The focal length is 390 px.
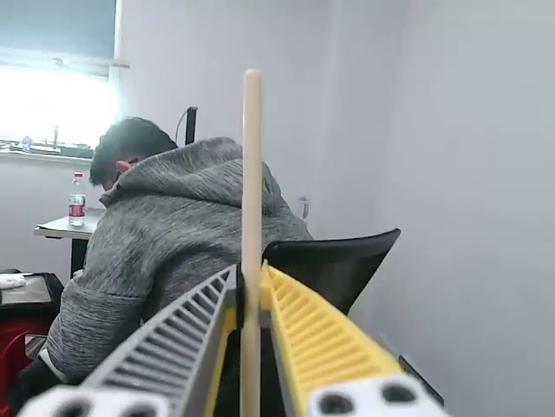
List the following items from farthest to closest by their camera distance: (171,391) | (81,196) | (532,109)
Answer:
1. (81,196)
2. (532,109)
3. (171,391)

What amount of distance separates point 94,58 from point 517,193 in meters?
1.815

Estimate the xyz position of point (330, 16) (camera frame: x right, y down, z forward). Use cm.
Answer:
(31.2, -93.0, 196.5)

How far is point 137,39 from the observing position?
6.168 ft

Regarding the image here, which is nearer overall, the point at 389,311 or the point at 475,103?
the point at 475,103

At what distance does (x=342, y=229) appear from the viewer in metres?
1.957

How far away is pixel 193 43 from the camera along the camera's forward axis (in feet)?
6.249

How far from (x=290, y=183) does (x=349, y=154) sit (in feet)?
1.058

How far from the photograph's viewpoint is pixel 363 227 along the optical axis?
72.34 inches

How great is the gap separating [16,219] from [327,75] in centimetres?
164.9

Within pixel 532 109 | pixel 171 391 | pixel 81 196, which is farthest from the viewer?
pixel 81 196

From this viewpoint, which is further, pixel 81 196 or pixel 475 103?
pixel 81 196

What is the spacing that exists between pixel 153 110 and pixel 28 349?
1.132 m

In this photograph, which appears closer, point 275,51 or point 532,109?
point 532,109

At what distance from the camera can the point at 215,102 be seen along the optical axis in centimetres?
193.6

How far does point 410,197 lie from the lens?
154.1 cm

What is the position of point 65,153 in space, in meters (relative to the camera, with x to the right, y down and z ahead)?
(-0.976, -0.243, 1.910)

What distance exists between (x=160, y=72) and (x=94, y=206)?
28.35 inches

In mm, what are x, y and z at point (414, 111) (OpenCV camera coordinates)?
(570, -359, 1543)

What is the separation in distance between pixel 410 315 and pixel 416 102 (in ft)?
2.702

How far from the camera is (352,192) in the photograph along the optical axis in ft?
6.234

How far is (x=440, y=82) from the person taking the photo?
1.402 meters

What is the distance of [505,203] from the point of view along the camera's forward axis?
3.626ft
